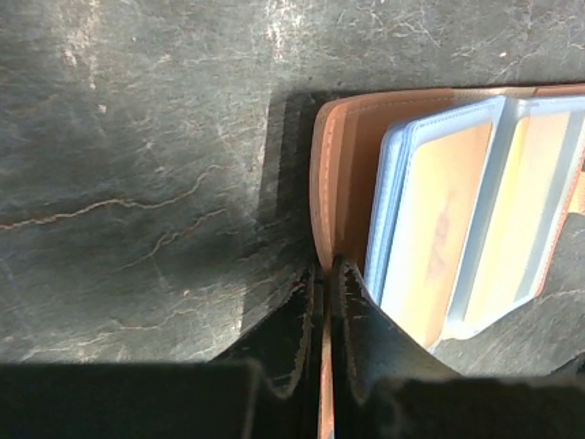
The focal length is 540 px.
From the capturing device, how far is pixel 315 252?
0.154 meters

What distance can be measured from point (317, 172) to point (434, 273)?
62 mm

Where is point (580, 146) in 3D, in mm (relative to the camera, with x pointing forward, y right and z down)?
(206, 116, -29)

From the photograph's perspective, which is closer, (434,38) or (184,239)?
(184,239)

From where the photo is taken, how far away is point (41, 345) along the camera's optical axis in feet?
0.380

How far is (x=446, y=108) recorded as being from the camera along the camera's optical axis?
15.6 cm

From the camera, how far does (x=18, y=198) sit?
0.329ft

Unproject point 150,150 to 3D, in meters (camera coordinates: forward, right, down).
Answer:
(0.111, -0.029, -0.014)

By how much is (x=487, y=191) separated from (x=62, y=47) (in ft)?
0.441

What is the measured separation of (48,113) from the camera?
9.7 cm

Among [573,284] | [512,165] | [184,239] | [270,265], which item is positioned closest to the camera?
[184,239]

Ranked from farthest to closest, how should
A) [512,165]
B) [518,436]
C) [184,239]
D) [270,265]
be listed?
1. [512,165]
2. [270,265]
3. [184,239]
4. [518,436]

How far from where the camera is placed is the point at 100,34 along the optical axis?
9.6 centimetres

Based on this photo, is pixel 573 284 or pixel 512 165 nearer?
pixel 512 165

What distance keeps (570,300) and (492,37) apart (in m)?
0.209

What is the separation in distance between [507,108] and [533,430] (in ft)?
0.504

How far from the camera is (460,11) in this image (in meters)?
0.148

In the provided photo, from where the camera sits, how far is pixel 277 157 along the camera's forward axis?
0.430 feet

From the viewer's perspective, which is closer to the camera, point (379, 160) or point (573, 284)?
point (379, 160)

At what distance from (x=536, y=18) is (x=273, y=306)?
0.128 meters

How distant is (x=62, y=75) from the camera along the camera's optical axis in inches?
3.76

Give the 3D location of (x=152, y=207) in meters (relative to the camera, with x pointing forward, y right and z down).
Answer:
(0.117, -0.030, -0.003)

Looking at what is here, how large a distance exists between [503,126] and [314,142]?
0.073m
